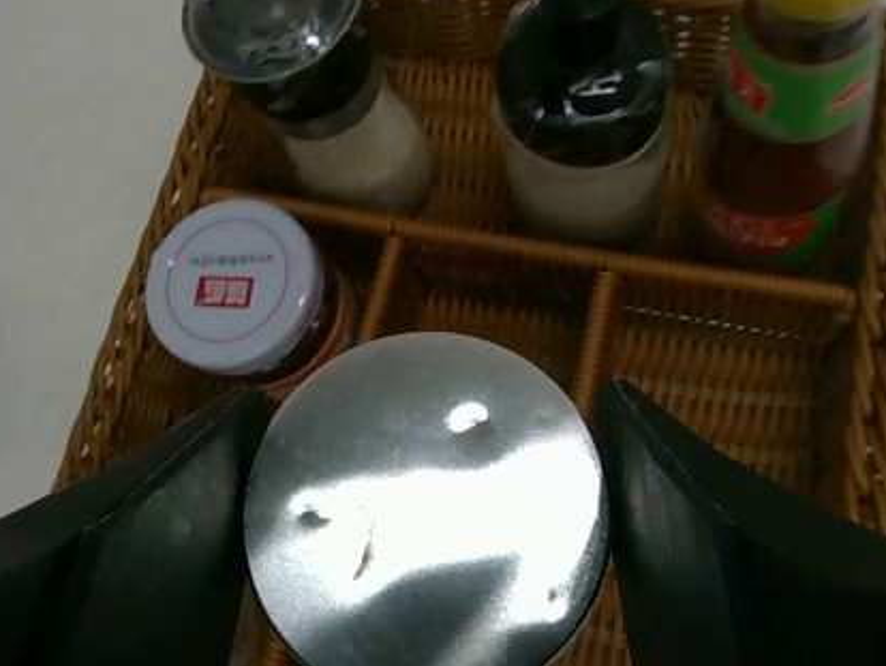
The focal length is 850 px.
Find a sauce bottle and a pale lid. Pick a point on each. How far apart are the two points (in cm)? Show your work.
Sauce bottle: at (786, 138), depth ≈ 23.3 cm
Pale lid: at (234, 279), depth ≈ 28.6 cm
Gap in the image plane ≈ 17.2 cm
Depth gap = 28.6 - 23.3 = 5.3 cm
Total distance = √(gap in the image plane² + depth gap²) = √(17.2² + 5.3²) = 18.0 cm
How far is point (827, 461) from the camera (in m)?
0.299
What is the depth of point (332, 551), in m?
0.125
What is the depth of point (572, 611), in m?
0.121
